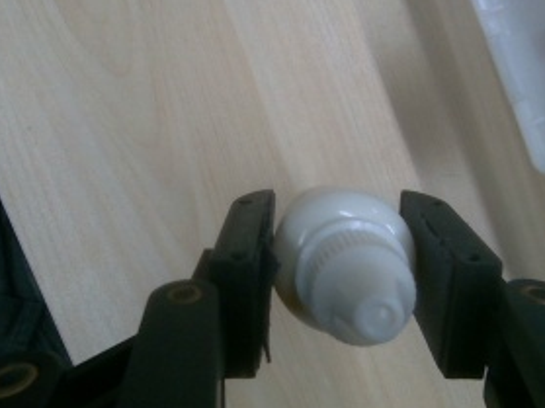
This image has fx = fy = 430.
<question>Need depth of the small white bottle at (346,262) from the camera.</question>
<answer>75 mm</answer>
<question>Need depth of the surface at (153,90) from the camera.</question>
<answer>170 mm</answer>
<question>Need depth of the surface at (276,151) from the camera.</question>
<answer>173 mm</answer>
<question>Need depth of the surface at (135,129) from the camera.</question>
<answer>171 mm</answer>
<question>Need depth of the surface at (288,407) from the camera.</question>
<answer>183 mm</answer>
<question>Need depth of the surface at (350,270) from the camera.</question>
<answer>74 mm</answer>
